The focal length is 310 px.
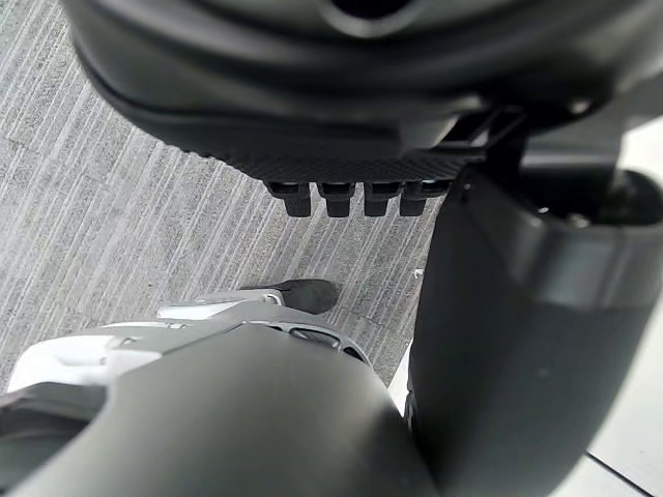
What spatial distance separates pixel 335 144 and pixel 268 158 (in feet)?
0.06

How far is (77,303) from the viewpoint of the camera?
0.60m

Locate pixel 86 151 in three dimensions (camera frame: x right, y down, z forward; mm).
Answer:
(-496, -217, 589)

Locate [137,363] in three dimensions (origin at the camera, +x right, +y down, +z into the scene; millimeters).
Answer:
(-57, 27, 84)

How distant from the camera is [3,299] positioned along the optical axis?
59.4 centimetres

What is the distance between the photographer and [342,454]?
0.190 feet

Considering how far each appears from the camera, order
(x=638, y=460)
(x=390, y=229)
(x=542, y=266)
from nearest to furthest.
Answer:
(x=542, y=266) → (x=638, y=460) → (x=390, y=229)

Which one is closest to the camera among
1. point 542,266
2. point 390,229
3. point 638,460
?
point 542,266

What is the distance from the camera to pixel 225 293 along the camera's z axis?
1.907ft

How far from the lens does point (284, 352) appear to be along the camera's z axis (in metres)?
0.08

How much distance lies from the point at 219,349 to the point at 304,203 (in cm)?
6.8

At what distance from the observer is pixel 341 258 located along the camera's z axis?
0.59 metres

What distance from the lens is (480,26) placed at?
38mm

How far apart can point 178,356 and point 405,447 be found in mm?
57

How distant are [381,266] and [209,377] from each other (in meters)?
0.53

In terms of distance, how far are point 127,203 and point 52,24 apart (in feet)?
1.25

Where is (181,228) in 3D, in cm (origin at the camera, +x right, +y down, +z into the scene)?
(-31.6, -7.0, 59.8)

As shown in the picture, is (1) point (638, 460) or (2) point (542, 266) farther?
(1) point (638, 460)

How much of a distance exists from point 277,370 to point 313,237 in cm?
53.2

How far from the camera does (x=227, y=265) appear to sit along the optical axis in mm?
600

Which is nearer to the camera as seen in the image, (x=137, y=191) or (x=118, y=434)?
(x=118, y=434)

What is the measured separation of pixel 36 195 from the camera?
587 millimetres

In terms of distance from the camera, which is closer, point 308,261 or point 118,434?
point 118,434
